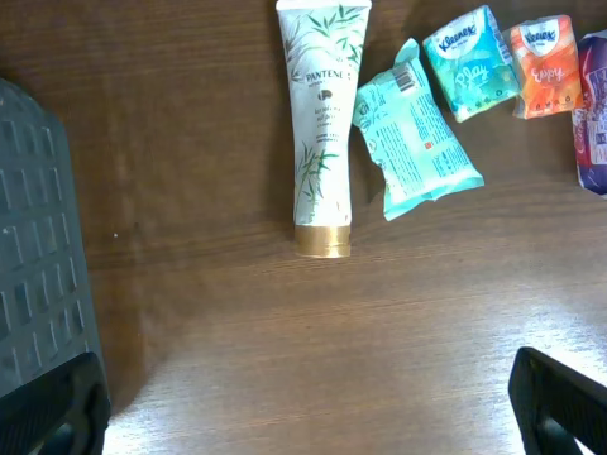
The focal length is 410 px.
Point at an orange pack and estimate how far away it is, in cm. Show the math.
Position in the image: (541, 38)
Edge pixels: (515, 69), (577, 63)
Apparent size = √((577 − 515)² + (69 − 63)²) = 62 px
Real size ≈ 4.9 cm
Depth = focal length × real size / apparent size = 410 × 4.9 / 62 = 32.4 cm
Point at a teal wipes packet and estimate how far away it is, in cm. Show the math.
Position in the image: (417, 153)
Edge pixels: (386, 72), (434, 200)
Apparent size = √((434 − 386)² + (200 − 72)²) = 137 px
Real size ≈ 11.0 cm
Depth = focal length × real size / apparent size = 410 × 11.0 / 137 = 32.9 cm
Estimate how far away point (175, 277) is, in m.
0.384
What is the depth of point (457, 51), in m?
0.322
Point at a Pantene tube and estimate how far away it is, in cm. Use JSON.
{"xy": [323, 24], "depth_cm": 32.8}
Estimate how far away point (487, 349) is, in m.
0.396
